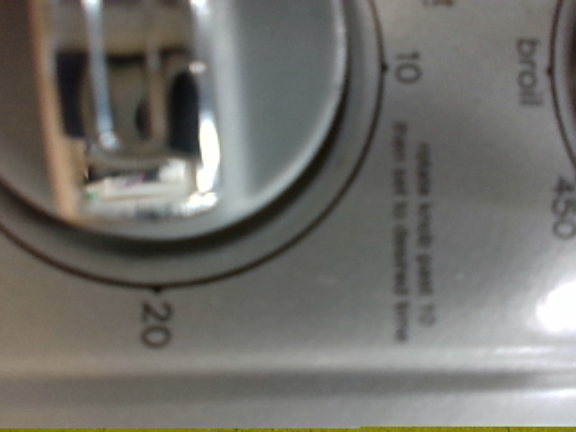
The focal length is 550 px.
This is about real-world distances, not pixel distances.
The distance of the spot at (62,359) from the spot at (450,375) is about 0.037 m.
Looking through the camera, the spot at (54,276) is about 0.051 m away.
The spot at (490,36) lies at roughly 0.058 m from the camera.
